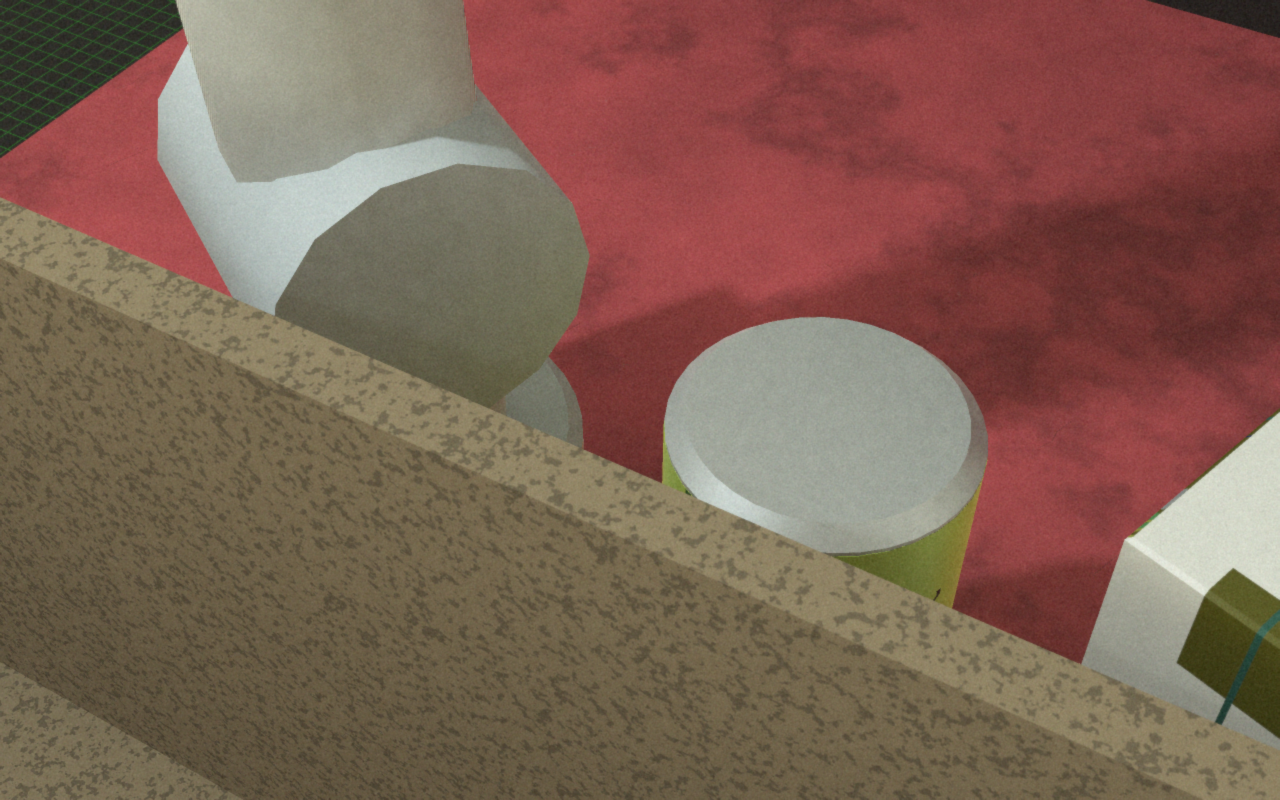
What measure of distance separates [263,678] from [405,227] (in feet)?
0.331

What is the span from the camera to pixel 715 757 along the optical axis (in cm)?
27.0

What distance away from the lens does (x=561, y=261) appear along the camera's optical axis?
1.226ft

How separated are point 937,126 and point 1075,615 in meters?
0.226

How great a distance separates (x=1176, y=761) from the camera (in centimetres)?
21.6

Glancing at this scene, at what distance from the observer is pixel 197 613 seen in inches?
13.43

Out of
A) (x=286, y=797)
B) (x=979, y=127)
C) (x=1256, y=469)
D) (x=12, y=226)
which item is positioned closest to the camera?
(x=1256, y=469)

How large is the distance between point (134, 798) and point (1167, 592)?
0.267 metres

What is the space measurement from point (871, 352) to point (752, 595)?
117 millimetres

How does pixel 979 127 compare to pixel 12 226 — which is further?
pixel 979 127

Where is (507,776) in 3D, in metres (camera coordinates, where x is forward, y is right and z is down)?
(0.315, -0.026, 0.073)

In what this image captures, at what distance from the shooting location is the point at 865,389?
13.10 inches

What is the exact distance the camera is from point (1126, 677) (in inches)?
10.20

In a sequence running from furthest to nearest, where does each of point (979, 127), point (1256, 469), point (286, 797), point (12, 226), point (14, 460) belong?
point (979, 127)
point (286, 797)
point (14, 460)
point (12, 226)
point (1256, 469)

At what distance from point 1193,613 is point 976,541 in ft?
0.733

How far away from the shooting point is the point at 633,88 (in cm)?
61.8

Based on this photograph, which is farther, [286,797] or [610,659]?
[286,797]

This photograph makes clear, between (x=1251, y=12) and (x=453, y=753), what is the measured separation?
484 mm

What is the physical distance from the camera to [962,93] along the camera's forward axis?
61.7 centimetres

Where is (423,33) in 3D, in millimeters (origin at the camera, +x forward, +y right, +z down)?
(333, -45, -75)

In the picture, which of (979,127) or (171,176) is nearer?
(171,176)

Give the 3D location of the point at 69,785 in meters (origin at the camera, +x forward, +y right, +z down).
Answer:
(0.401, -0.142, 0.096)

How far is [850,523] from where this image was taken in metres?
0.308
